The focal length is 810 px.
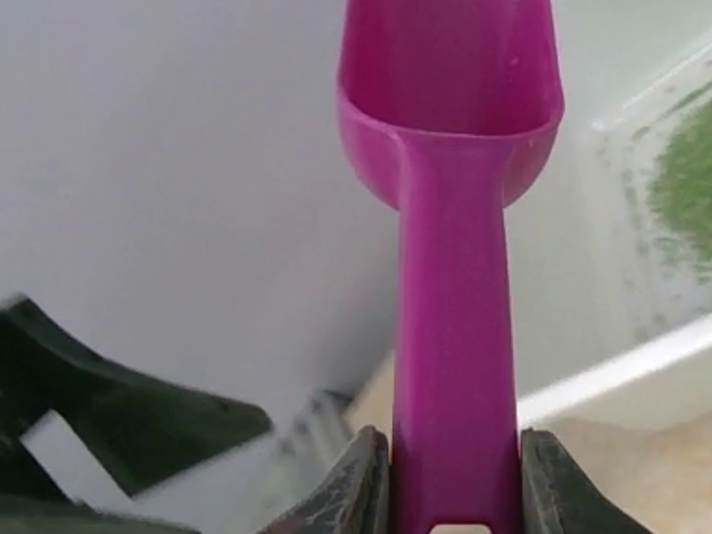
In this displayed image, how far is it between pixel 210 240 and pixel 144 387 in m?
0.343

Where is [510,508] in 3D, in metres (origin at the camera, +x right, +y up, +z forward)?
(0.025, -0.040, 0.128)

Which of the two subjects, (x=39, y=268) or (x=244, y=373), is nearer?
(x=39, y=268)

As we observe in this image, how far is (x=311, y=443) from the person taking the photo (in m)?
0.796

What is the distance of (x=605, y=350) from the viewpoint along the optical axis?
1.719ft

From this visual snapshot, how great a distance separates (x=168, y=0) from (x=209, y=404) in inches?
13.00

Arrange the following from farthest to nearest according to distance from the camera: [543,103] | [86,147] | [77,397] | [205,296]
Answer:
1. [205,296]
2. [86,147]
3. [77,397]
4. [543,103]

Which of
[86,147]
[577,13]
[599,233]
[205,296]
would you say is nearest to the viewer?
[577,13]

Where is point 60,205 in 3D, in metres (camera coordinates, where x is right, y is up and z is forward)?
(-0.212, 0.043, 0.637)

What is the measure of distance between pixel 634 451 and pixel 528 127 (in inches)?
13.88

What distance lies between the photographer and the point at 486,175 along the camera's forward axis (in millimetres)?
177

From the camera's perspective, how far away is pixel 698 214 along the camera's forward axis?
50.7 centimetres

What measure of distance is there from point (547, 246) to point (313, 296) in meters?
0.277

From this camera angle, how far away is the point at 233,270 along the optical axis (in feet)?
2.333

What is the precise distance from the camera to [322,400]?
80.6 cm

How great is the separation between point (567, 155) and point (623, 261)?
0.101m

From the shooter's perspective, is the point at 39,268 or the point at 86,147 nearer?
the point at 86,147

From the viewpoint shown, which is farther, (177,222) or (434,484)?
(177,222)

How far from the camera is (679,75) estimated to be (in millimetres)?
564

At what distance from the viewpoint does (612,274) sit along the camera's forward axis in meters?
0.550

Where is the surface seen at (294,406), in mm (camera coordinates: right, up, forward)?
(-59, -141, 820)

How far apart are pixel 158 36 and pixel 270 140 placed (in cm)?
11.0

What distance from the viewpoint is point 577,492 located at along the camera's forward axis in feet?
0.343
